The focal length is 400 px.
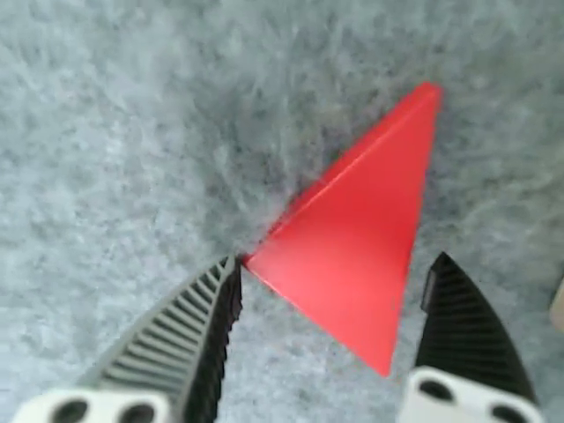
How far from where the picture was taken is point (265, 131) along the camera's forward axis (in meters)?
0.105

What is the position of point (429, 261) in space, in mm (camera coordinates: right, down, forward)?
(47, 15, 126)

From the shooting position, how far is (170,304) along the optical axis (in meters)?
0.098

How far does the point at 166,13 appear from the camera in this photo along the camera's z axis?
0.091 m

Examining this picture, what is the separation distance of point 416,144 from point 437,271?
0.036 meters

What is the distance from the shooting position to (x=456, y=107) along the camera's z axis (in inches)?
4.09

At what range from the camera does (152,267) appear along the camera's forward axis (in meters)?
0.122

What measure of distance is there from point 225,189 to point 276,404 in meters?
0.090

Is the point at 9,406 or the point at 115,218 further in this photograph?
the point at 9,406

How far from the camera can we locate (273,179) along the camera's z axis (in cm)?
11.1

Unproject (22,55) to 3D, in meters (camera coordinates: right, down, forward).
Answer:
(-0.061, -0.037, 0.094)

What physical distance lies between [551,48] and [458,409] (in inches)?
3.48

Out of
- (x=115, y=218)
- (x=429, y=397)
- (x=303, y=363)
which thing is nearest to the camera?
(x=429, y=397)

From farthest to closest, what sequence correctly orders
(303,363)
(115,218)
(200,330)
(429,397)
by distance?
(303,363) > (115,218) > (200,330) > (429,397)

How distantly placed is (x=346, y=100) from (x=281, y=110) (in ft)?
0.055

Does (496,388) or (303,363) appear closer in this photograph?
(496,388)

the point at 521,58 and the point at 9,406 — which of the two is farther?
the point at 9,406

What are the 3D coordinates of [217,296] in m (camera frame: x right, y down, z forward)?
(-0.016, 0.021, 0.101)

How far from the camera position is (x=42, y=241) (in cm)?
11.6

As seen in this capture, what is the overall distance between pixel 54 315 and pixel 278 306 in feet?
0.237

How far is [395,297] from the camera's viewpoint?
123mm

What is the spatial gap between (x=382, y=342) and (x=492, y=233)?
4.9 centimetres

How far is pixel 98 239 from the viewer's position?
0.383 feet
